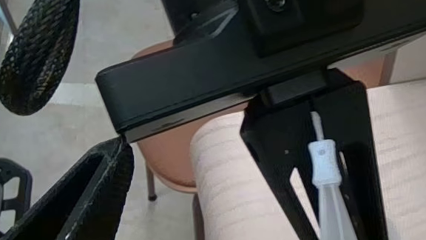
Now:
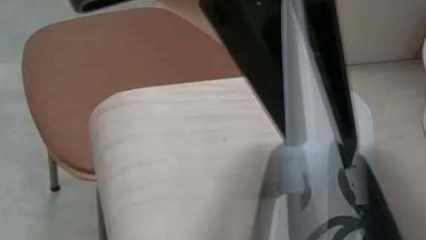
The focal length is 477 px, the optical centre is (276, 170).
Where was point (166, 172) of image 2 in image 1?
[262, 191]
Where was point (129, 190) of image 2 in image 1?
[229, 208]
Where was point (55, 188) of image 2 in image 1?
[153, 197]
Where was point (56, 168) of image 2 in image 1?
[153, 179]
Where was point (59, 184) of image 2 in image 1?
[156, 194]
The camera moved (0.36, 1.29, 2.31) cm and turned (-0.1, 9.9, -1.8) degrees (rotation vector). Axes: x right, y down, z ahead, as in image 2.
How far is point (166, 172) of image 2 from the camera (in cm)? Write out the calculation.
Same point in image 1: (262, 191)
Lens distortion: small
Without the rotation = (262, 191) rotated by (0.1, -9.9, 1.8) degrees = (178, 189)
Shift in y = 189 - 172 = 17 px
Pixels from centre = 189 - 170 = 19 px
Depth = (focal length * move down - pixels from centre * move ahead) / shift = (477 * 1.29 - 19 * 2.31) / 17 = (615.33 - 43.89) / 17 = 571.44 / 17 = 33.6 cm
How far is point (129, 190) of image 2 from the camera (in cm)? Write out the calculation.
Same point in image 1: (229, 208)
Lens distortion: small
Without the rotation = (229, 208) rotated by (0.1, -9.9, 1.8) degrees = (142, 206)
Shift in y = 206 - 190 = 16 px
Pixels from centre = 206 - 170 = 36 px
Depth = (focal length * move down - pixels from centre * move ahead) / shift = (477 * 1.29 - 36 * 2.31) / 16 = (615.33 - 83.16) / 16 = 532.17 / 16 = 33.3 cm
